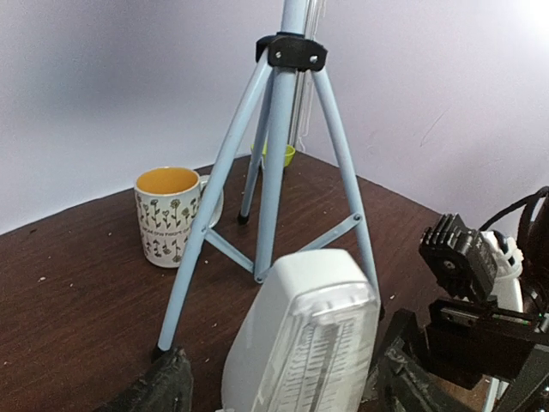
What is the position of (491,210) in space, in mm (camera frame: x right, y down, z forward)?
(533, -10, 602)

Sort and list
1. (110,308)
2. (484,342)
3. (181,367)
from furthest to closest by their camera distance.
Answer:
(110,308), (484,342), (181,367)

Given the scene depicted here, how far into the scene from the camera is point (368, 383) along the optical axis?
0.177 metres

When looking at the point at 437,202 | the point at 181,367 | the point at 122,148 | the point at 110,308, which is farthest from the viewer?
the point at 437,202

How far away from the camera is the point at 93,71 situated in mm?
413

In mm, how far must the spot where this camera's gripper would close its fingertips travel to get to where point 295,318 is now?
23

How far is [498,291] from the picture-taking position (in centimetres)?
15.6

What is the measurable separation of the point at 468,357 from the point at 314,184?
0.550 meters

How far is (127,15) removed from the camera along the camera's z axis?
40.7 centimetres

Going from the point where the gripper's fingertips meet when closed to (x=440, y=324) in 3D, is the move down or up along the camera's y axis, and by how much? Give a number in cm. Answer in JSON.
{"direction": "down", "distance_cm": 3.4}

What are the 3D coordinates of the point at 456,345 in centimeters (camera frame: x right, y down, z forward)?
(13.2, 9.9, 17.6)

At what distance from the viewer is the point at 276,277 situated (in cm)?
13.1

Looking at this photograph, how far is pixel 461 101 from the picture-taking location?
0.574 metres

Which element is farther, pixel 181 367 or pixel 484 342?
pixel 484 342

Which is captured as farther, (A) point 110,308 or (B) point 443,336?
(A) point 110,308

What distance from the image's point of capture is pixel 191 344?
283 mm

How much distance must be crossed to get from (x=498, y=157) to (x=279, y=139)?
1.990ft

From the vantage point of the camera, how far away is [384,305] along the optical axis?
36.7 cm

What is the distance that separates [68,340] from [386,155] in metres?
0.806

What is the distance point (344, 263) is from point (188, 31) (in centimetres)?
61.8

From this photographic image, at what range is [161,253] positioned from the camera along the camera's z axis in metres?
0.356

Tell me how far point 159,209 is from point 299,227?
0.260 meters

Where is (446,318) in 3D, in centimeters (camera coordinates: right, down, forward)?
(12.8, 8.0, 19.0)

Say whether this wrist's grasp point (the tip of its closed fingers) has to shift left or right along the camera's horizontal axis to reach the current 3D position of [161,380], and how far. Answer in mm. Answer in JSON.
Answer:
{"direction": "left", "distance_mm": 36}

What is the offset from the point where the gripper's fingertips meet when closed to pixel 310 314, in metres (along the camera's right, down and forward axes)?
(0.011, -0.013, 0.018)

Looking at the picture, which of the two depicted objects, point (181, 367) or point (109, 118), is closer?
point (181, 367)

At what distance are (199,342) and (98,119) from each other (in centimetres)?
45.4
